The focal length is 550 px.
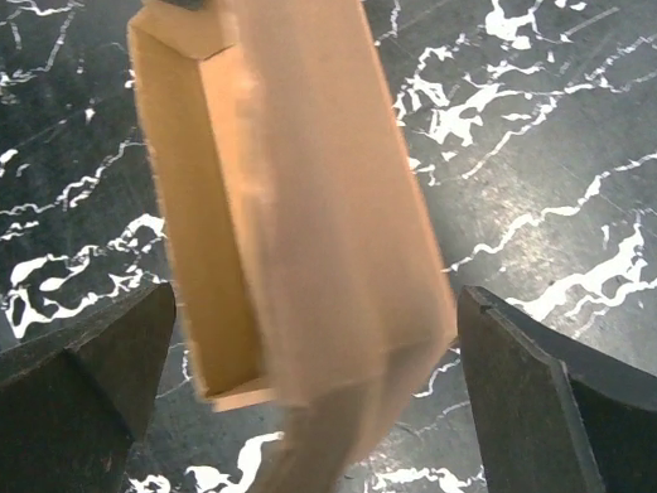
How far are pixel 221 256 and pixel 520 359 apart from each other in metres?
0.183

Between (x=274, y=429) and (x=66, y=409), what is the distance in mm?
210

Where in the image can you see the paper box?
(309, 177)

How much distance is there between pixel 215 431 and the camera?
0.974 ft

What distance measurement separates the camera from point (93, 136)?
30.8cm

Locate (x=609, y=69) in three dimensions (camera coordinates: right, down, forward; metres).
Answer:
(0.132, -0.083, 0.251)

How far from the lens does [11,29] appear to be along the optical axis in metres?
0.318

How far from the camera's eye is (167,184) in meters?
0.246

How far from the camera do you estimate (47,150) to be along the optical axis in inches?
12.39

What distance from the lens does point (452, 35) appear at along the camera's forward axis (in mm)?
265

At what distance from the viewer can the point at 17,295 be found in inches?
12.65

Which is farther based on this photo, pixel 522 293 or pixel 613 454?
pixel 522 293

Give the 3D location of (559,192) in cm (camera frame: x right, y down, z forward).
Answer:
(11.0, -2.6, 25.7)

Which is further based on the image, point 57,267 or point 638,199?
point 57,267

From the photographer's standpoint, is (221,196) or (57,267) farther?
(57,267)

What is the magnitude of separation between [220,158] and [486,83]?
5.45 inches

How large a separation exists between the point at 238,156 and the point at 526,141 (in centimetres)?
14.2

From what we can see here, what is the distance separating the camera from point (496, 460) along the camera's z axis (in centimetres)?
11.5
